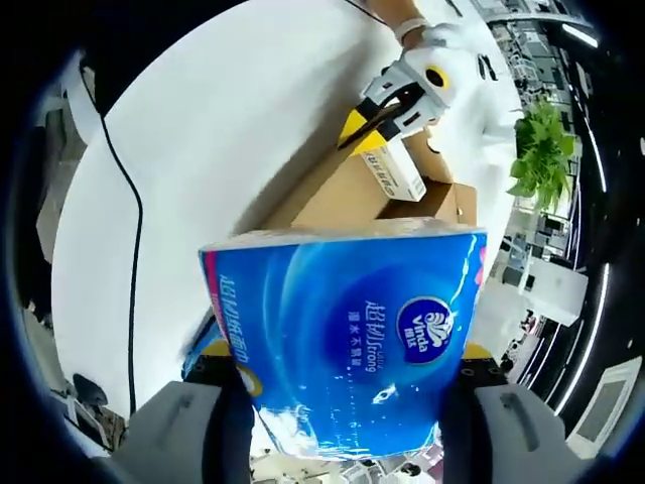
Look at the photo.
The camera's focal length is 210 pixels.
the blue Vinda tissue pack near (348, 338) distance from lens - 0.06 meters
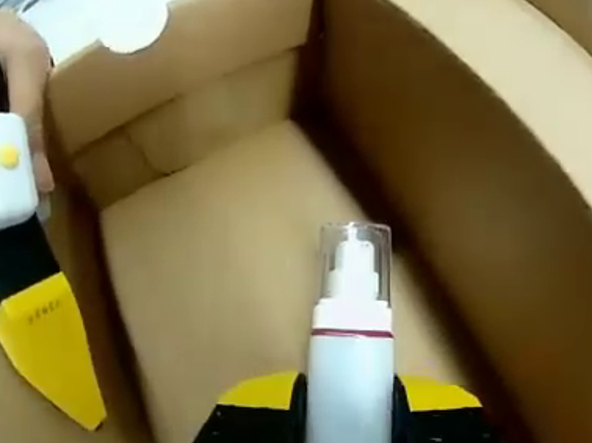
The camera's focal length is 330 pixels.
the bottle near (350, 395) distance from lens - 0.09 meters
